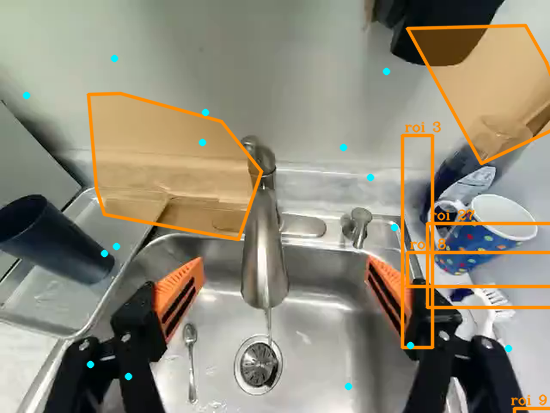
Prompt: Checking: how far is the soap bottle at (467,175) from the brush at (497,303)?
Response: roughly 203 millimetres

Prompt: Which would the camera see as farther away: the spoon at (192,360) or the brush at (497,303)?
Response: the spoon

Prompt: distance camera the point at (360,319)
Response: roughly 472 millimetres

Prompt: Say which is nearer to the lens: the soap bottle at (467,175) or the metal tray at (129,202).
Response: the soap bottle

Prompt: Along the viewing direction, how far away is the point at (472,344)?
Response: roughly 102 millimetres

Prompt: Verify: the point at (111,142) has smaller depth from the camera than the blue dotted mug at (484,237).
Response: no

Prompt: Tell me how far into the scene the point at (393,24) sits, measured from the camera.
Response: roughly 247 millimetres

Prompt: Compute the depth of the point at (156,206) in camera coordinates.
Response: roughly 500 millimetres

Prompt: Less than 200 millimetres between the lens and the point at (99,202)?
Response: no

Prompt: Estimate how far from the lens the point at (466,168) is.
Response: roughly 330 millimetres

